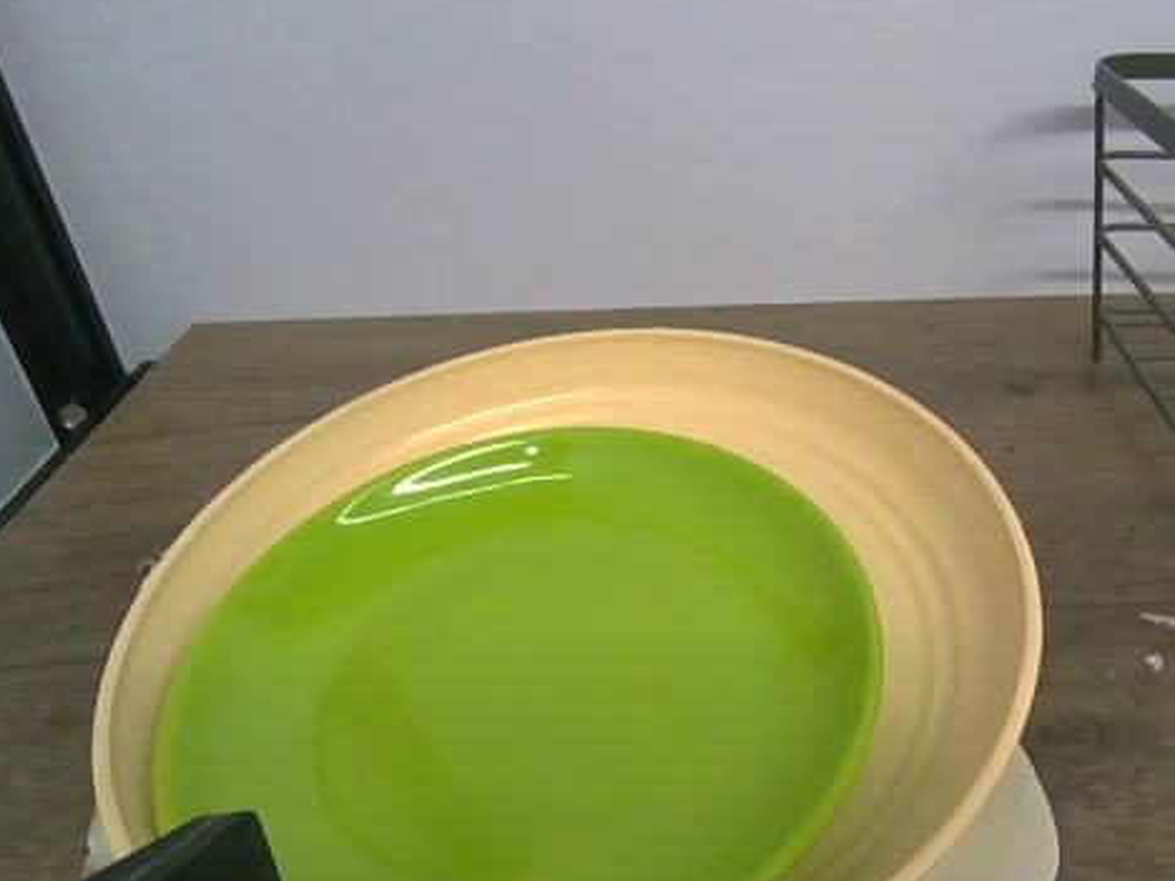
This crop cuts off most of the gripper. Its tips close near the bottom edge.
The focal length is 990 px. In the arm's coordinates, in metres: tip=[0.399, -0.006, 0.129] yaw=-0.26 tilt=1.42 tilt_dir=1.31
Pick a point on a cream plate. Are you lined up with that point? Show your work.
Cream plate: pixel (957, 631)
Spot straight below the gripper: below the picture
Offset right in the picture ≈ 0.049 m
Offset up in the picture ≈ 0.100 m
Picture right, in the arm's axes = (cos(yaw), sin(yaw)) = (cos(-0.26), sin(-0.26)) = (0.966, -0.257)
Picture up, in the arm's axes = (-sin(yaw), cos(yaw)) = (0.257, 0.966)
Move = offset right × picture right + offset up × picture up = 0.049 × (0.966, -0.257) + 0.100 × (0.257, 0.966) = (0.073, 0.084) m
New position = tip + move = (0.399, -0.006) + (0.073, 0.084) = (0.472, 0.078) m
Distance to move = √(0.073² + 0.084²) = 0.111 m
Lined up (within 0.02 m)? 0.111 ≥ 0.02, so no
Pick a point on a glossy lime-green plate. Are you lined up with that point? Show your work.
Glossy lime-green plate: pixel (523, 706)
Spot straight below the gripper: below the picture
Offset right in the picture ≈ -0.044 m
Offset up in the picture ≈ 0.097 m
Picture right, in the arm's axes = (cos(yaw), sin(yaw)) = (cos(-0.26), sin(-0.26)) = (0.966, -0.257)
Picture up, in the arm's axes = (-sin(yaw), cos(yaw)) = (0.257, 0.966)
Move = offset right × picture right + offset up × picture up = -0.044 × (0.966, -0.257) + 0.097 × (0.257, 0.966) = (-0.018, 0.105) m
New position = tip + move = (0.399, -0.006) + (-0.018, 0.105) = (0.381, 0.099) m
Distance to move = √((-0.018)² + 0.105²) = 0.107 m
Lined up (within 0.02 m)? 0.107 ≥ 0.02, so no
